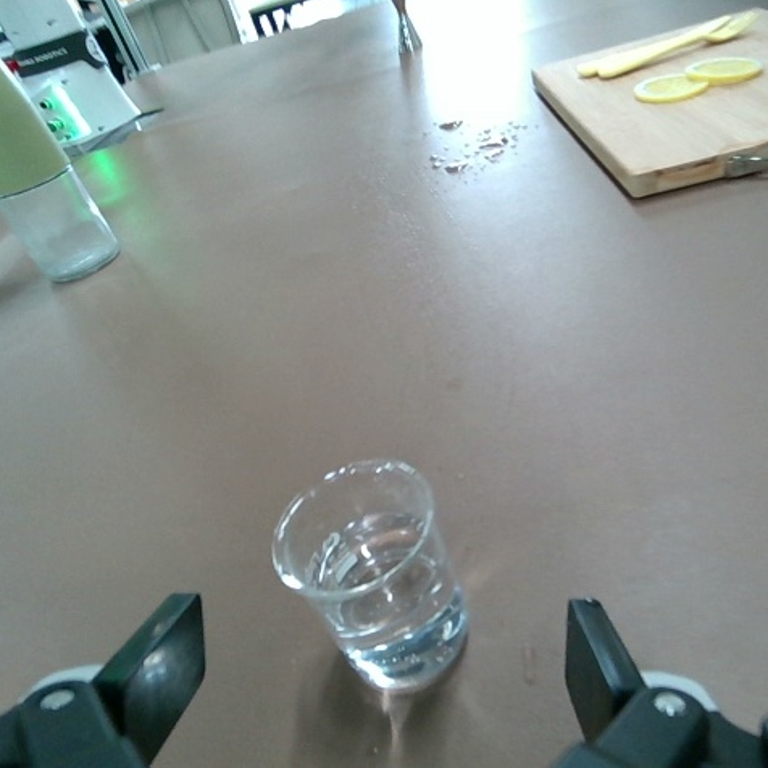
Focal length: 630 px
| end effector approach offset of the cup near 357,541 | 5 centimetres |
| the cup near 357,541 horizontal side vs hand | left |
